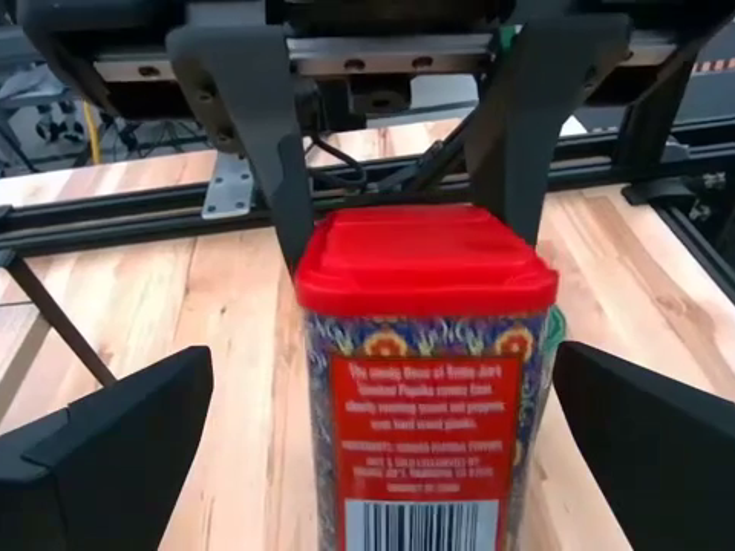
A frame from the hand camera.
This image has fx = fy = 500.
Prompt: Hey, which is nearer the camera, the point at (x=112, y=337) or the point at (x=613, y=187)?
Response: point at (x=112, y=337)

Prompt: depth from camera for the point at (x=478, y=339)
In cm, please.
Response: 7.9

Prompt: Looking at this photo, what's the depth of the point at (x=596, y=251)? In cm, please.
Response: 45.3

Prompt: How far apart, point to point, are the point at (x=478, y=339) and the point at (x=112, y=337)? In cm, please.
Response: 42.6

